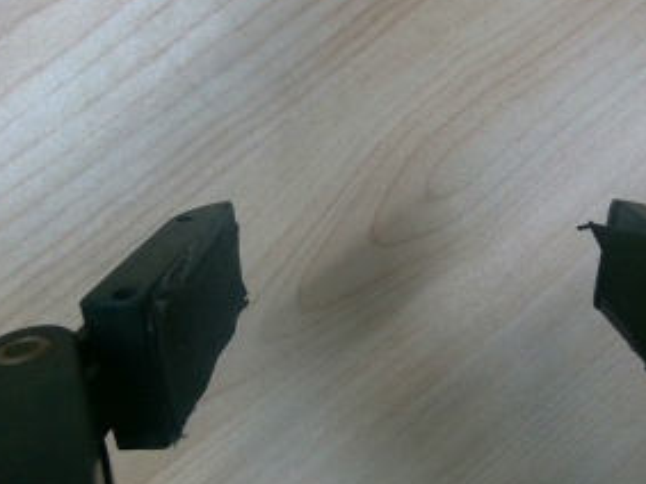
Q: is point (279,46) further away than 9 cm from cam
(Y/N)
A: Y
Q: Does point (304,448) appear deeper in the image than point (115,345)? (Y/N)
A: Y
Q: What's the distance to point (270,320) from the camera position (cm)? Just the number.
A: 15
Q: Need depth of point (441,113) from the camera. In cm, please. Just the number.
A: 15
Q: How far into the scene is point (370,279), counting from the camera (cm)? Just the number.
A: 15
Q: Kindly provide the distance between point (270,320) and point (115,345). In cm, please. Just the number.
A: 8
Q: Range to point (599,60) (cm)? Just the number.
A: 15
